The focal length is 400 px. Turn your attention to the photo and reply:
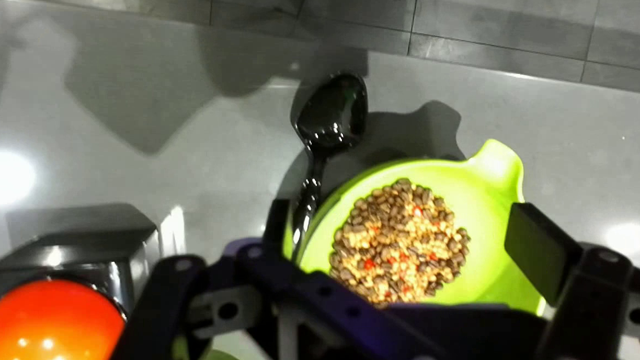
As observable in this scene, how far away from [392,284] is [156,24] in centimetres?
29.5

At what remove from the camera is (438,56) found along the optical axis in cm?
129.9

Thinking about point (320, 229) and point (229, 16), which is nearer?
point (320, 229)

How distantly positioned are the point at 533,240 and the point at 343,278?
233 millimetres

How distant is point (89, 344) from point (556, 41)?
60.52 inches

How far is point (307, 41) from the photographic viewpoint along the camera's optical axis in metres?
0.33

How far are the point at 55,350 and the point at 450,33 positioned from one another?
1323 mm

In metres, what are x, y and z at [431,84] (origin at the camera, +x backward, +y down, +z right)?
(-0.350, -0.084, 0.098)

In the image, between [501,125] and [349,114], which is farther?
[501,125]

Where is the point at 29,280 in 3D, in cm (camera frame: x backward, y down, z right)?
(-27.1, 6.6, -19.1)

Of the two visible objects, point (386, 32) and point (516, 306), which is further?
point (386, 32)

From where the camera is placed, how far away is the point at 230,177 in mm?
348

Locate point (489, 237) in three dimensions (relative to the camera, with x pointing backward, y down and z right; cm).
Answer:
(-34.6, 5.0, 14.6)

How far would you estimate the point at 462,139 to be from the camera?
14.22 inches

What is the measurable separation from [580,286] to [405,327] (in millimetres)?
48

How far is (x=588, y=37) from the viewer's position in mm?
1338

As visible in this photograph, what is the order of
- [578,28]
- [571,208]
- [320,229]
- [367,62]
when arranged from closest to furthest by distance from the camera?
[320,229]
[367,62]
[571,208]
[578,28]

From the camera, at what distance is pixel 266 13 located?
1.21 m

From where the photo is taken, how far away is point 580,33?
1.33 metres

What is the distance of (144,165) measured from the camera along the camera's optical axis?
34.0 cm

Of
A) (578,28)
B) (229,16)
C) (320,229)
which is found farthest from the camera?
(578,28)

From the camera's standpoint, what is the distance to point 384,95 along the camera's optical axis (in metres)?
0.35

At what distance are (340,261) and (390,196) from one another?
71 millimetres
